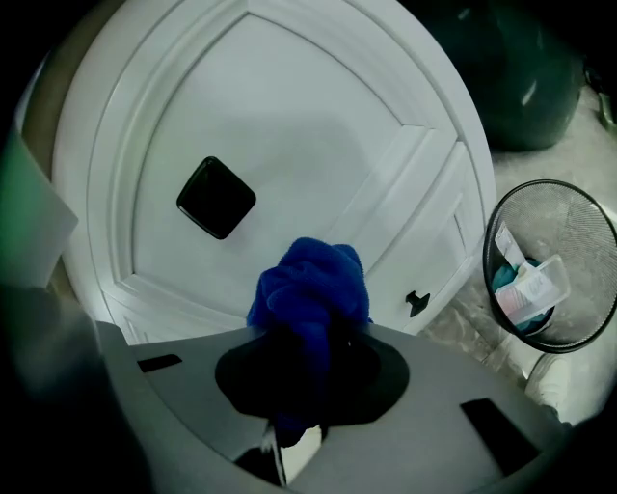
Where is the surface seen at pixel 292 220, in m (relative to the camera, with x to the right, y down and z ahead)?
(-0.011, -0.014, 0.084)

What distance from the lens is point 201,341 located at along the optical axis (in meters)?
0.055

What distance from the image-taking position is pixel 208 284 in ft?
0.287

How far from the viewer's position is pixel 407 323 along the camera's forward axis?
204 millimetres

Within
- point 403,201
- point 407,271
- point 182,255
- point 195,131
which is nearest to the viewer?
point 195,131

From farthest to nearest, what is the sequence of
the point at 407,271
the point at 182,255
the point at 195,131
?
the point at 407,271
the point at 182,255
the point at 195,131

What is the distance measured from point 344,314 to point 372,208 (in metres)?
0.072

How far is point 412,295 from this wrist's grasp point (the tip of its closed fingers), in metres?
0.143

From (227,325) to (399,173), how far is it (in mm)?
182

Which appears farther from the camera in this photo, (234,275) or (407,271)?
(407,271)

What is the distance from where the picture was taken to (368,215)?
9.4 centimetres

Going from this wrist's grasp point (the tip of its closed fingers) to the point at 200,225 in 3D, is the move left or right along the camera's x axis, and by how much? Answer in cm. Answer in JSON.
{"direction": "left", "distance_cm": 4.4}

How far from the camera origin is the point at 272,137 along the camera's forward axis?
0.206 feet

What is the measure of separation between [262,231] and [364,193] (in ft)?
0.222

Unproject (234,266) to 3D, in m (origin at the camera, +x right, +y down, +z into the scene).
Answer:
(-0.050, 0.014, 0.088)

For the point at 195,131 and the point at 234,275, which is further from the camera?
the point at 234,275

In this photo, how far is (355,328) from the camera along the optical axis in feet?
0.251

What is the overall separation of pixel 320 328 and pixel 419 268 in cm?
13.3

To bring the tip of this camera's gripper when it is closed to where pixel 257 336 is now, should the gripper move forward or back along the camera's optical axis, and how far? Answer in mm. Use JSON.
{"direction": "back", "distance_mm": 38}

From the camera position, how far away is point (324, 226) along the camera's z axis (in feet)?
0.295

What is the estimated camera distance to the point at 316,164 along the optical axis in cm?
7.4

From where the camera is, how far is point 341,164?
3.01 inches

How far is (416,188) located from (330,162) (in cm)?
7.4

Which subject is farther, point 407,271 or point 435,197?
point 407,271

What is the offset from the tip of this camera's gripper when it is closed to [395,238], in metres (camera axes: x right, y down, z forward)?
(0.076, -0.058, 0.004)

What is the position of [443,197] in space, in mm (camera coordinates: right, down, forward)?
(125, -45, 105)

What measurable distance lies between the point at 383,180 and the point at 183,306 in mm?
176
